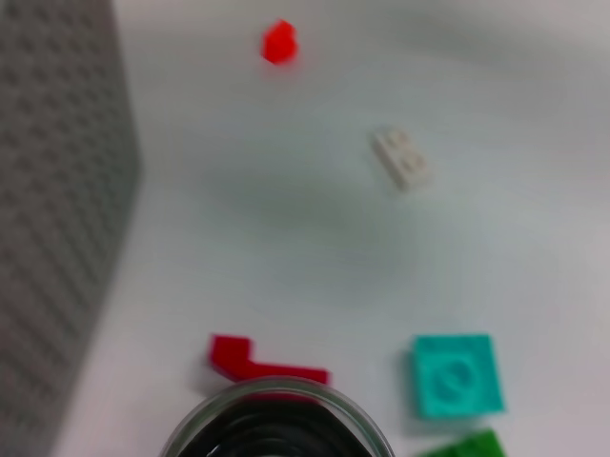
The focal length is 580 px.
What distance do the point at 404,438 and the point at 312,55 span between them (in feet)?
0.67

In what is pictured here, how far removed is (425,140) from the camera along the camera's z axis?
0.30 metres

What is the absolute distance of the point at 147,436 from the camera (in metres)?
0.22

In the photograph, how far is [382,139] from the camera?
286 mm

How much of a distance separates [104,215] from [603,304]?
0.22 meters

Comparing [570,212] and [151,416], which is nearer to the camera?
[151,416]

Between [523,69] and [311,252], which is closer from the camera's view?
[311,252]

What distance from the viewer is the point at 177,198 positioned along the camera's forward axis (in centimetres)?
27.2

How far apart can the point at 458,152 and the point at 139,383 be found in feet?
0.62

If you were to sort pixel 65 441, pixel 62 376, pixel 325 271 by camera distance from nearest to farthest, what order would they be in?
pixel 62 376, pixel 65 441, pixel 325 271

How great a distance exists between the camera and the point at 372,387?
23.7cm

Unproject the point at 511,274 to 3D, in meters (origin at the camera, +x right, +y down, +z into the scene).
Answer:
(0.097, 0.019, 0.267)

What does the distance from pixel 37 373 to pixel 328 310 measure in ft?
0.39

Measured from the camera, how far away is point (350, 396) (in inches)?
9.25

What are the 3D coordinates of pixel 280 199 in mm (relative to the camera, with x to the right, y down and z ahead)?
(-9, -16, 276)

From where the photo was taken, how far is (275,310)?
0.819ft

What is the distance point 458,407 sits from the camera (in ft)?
0.73

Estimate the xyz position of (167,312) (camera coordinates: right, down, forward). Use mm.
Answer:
(-55, 34, 245)

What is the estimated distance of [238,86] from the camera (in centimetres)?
30.8

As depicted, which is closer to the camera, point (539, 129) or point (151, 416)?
point (151, 416)

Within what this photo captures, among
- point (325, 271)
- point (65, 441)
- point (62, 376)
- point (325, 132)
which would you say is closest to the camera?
point (62, 376)

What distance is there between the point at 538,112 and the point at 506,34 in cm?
5.8

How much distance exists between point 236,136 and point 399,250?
99 mm
